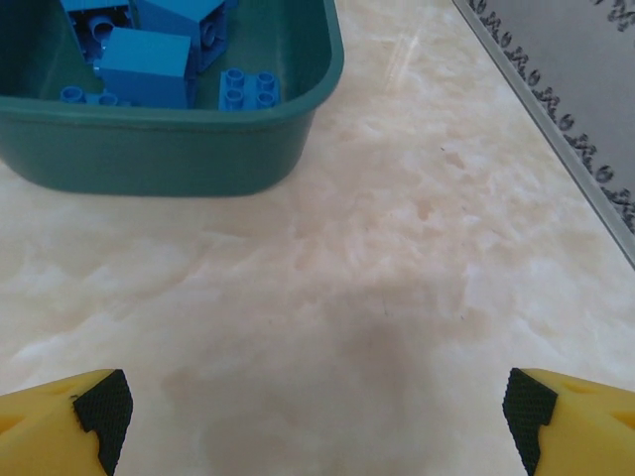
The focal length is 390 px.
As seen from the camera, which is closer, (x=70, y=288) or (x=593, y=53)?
(x=70, y=288)

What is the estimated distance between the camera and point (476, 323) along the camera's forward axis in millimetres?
186

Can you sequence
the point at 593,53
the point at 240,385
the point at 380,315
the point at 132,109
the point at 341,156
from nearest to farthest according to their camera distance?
the point at 132,109, the point at 240,385, the point at 380,315, the point at 341,156, the point at 593,53

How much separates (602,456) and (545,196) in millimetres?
208

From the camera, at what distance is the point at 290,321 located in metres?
0.170

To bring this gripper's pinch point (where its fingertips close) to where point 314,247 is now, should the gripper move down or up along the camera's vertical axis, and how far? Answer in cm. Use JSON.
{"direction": "up", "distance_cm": 3.3}

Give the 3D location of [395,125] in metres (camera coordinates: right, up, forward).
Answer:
(0.049, 0.074, 0.247)

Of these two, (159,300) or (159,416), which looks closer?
(159,416)

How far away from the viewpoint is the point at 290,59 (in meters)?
0.252

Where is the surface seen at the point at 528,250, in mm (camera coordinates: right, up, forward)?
(117, -5, 215)

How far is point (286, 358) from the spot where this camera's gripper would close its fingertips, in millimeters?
71

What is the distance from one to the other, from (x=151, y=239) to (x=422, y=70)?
223mm

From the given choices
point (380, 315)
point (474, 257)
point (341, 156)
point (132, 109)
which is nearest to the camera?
point (132, 109)

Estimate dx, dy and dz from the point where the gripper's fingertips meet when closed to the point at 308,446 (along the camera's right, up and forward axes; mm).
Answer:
(-4, -42, 53)

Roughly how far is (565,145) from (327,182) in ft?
0.855

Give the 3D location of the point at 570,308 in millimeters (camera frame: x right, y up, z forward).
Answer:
(130, -35, 200)

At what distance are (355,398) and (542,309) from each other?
0.109 meters

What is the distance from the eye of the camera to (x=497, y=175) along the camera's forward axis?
0.792ft

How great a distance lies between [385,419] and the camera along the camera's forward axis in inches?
6.14

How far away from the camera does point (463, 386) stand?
0.554 feet

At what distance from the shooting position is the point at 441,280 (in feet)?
0.638

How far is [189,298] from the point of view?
0.167 m

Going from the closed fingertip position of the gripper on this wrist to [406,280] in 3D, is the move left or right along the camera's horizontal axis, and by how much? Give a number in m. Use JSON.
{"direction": "right", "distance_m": 0.043}

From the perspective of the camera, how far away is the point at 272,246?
0.187 m

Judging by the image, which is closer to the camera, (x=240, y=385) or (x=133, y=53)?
(x=240, y=385)

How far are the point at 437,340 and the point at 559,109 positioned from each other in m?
0.290

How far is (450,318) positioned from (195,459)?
0.123 meters
